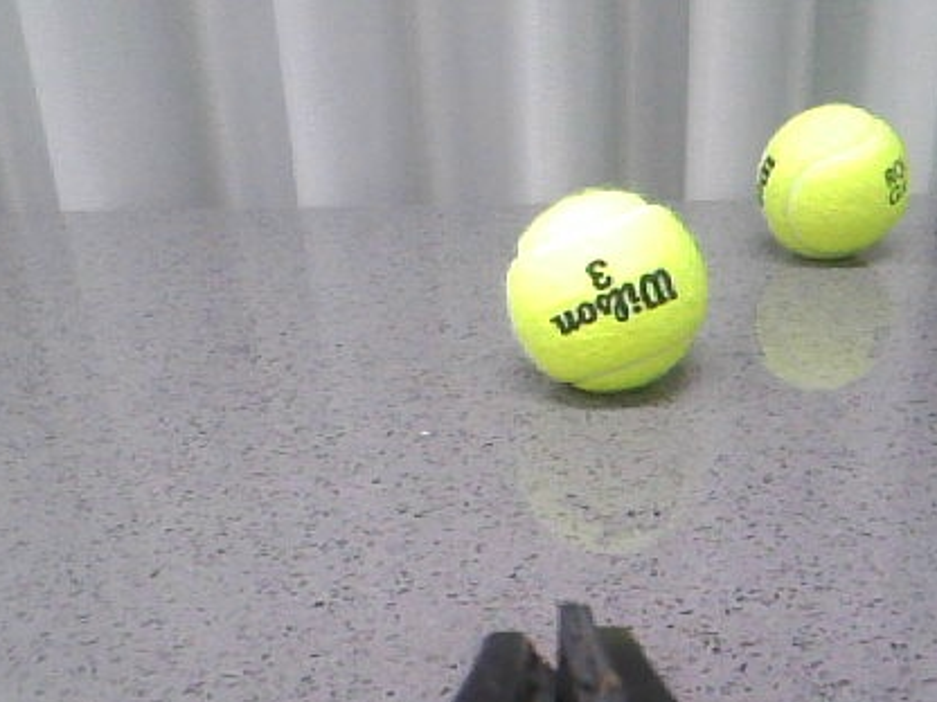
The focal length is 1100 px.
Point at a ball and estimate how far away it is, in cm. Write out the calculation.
Location: (607, 282)
Opposite edges: (575, 386), (638, 196)
Size in the image = √((638 - 575)² + (386 - 196)²) = 200 px
True size ≈ 6.7 cm
Depth = focal length · true size / size in the image = 1100 · 6.7 / 200 = 36.9 cm
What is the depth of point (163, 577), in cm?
29.3
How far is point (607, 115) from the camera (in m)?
0.647
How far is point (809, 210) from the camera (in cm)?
49.2
